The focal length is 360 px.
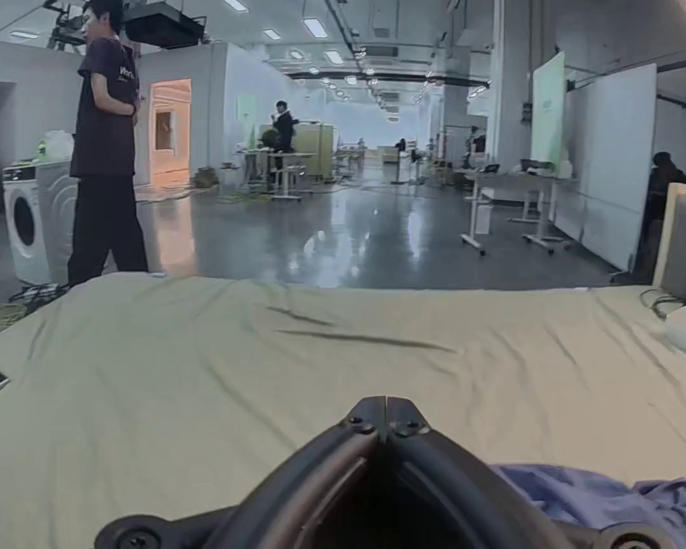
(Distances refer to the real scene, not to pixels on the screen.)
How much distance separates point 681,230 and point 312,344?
47.40 inches

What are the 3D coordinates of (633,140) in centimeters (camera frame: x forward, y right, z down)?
(213.0, 232.0, -106.1)

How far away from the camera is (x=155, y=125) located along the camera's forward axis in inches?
266.27

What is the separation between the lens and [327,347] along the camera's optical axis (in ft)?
2.441

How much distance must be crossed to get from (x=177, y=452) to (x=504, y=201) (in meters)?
5.926

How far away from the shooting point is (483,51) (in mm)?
6019

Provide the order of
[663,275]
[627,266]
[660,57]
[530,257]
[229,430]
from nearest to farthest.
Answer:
1. [229,430]
2. [663,275]
3. [627,266]
4. [530,257]
5. [660,57]

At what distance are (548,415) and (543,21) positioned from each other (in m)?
6.555

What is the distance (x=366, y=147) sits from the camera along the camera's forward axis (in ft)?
21.686

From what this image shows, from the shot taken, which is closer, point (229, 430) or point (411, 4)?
point (229, 430)

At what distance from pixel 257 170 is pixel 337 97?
2227mm

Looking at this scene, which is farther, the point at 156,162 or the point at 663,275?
the point at 156,162

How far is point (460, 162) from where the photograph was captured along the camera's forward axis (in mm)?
6433

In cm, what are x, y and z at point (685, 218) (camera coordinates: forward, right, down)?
(80.2, 110.4, -16.2)

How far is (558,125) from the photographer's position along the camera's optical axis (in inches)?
126.51

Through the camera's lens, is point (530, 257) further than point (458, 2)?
No

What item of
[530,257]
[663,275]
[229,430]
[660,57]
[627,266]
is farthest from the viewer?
[660,57]

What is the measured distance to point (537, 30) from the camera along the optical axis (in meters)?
4.448

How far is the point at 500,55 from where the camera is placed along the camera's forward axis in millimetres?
4790

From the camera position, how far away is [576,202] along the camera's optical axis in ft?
10.867

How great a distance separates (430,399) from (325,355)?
0.230 meters

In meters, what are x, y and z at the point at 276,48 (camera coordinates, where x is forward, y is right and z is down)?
(6.792, -1.610, -4.839)

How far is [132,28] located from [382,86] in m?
4.991
